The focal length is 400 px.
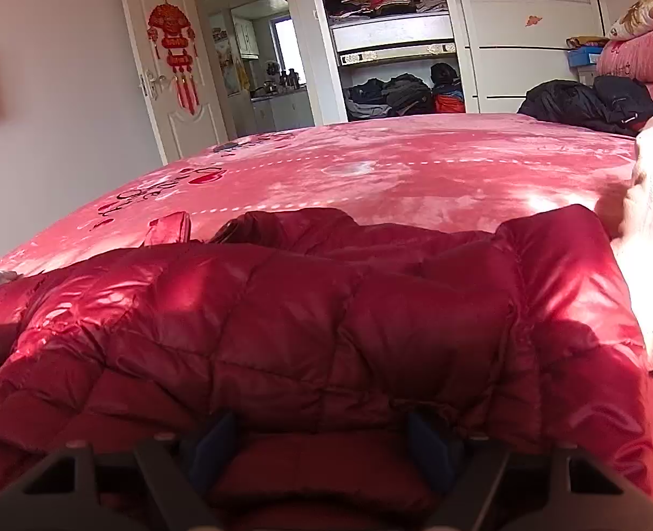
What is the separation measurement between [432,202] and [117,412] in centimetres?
32.3

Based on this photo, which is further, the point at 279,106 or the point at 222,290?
the point at 279,106

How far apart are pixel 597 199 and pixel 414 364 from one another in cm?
33.2

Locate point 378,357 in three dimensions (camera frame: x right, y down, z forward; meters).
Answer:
(0.016, 0.028, 0.122)

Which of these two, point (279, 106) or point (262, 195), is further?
point (279, 106)

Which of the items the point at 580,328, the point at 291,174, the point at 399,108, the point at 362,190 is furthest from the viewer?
the point at 399,108

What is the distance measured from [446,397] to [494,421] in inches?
0.73

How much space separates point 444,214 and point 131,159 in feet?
8.054

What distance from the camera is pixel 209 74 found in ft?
9.577

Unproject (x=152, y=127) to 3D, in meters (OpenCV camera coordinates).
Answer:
(-1.147, -0.955, 2.434)

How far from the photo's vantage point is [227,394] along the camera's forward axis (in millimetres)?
125

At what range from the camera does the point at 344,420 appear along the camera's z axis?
0.374ft

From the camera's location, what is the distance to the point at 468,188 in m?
0.395

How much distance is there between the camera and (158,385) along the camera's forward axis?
0.416 ft

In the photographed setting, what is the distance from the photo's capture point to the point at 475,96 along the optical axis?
2.129 m

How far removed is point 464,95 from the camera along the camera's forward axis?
2141mm

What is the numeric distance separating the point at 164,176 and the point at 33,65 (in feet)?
4.901

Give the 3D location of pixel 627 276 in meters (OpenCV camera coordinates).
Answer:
(0.127, -0.001, 0.137)

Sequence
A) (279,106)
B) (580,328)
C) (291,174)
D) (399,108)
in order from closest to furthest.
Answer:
(580,328), (291,174), (399,108), (279,106)

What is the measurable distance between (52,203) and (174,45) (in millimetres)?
1540

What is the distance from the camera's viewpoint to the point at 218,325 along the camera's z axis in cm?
15.1

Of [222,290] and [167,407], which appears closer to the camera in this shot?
[167,407]

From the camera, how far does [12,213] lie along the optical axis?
1489 mm
